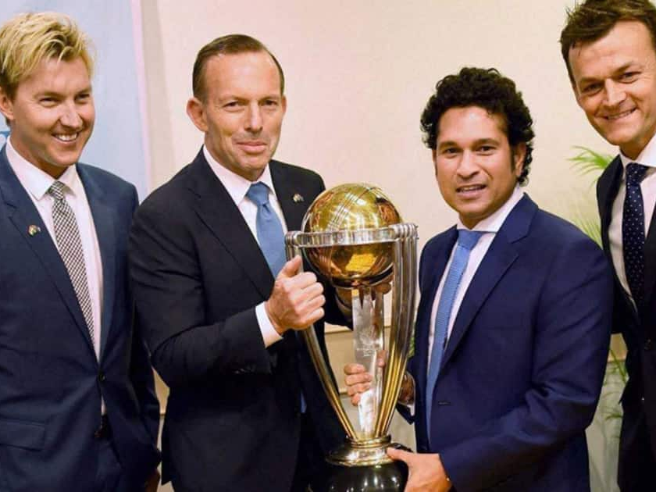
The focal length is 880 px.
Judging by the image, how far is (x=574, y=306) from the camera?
191cm

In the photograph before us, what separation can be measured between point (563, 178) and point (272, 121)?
7.07ft

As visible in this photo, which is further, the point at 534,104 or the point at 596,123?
the point at 534,104

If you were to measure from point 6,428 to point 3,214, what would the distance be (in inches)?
19.8

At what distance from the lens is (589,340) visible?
6.23ft

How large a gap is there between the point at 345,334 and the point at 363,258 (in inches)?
61.4

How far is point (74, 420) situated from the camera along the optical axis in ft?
7.03

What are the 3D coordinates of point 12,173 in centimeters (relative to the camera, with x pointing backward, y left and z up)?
(-218, 77, 18)

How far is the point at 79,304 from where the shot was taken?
2.16 metres

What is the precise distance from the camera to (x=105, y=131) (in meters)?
3.07

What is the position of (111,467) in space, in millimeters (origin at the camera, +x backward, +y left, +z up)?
(-2210, 541, -553)

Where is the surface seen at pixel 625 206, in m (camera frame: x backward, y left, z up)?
(-2.13, -0.73, 0.10)

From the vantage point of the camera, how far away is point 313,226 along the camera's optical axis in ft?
6.42

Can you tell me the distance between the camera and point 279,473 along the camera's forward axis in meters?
2.05

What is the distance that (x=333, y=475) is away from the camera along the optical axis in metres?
1.97

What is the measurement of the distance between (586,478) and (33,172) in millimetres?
1511

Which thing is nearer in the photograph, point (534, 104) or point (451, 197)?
point (451, 197)

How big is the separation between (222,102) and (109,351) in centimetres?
69

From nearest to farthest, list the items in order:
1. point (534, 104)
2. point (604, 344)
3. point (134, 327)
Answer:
point (604, 344), point (134, 327), point (534, 104)

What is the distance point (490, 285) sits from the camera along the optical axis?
1.98m

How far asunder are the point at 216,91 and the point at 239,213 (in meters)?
0.29

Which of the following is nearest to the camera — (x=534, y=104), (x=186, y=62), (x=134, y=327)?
(x=134, y=327)

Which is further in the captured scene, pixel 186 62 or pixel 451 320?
pixel 186 62
